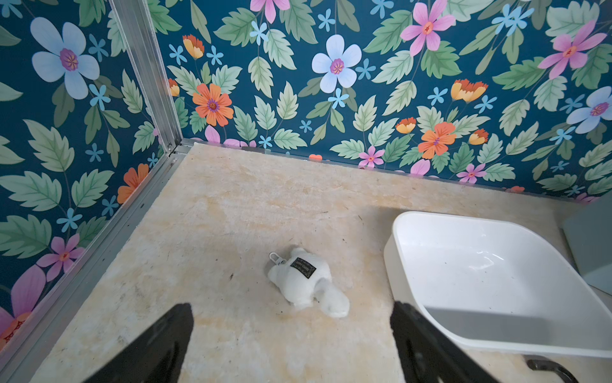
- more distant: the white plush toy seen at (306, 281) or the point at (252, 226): The point at (252, 226).
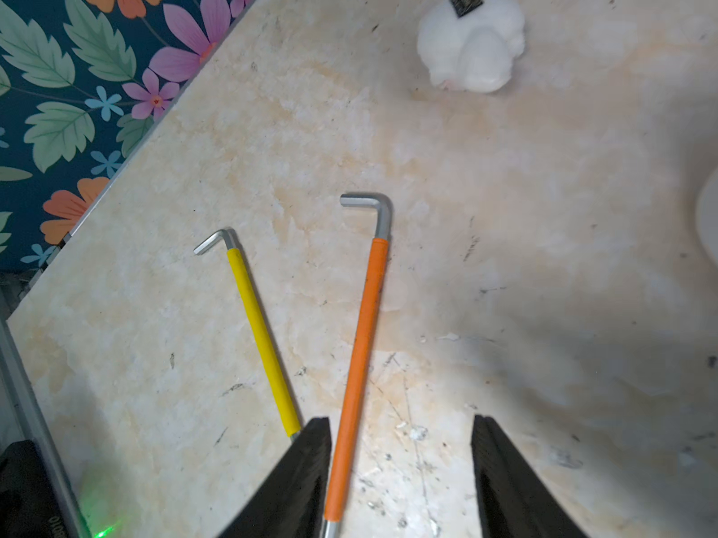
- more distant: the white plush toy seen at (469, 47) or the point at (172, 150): The point at (172, 150).
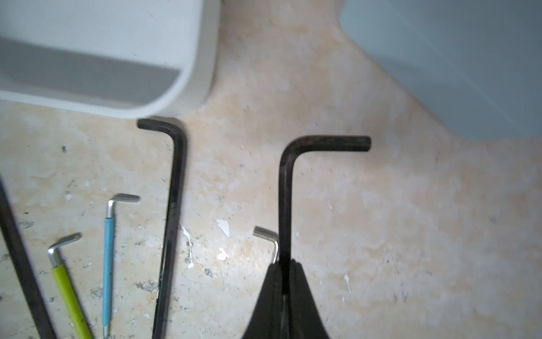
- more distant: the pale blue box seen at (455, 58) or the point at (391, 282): The point at (391, 282).
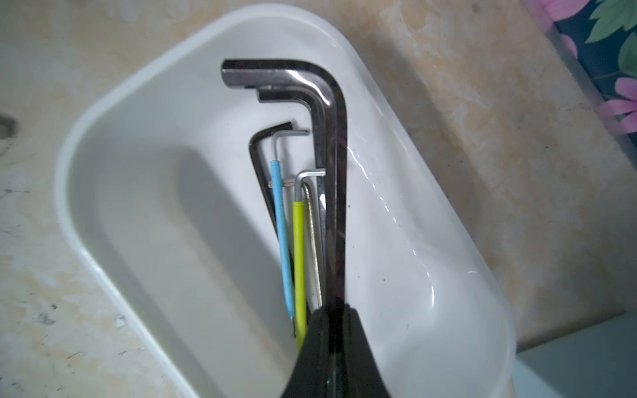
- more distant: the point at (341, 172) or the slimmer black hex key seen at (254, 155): The slimmer black hex key seen at (254, 155).
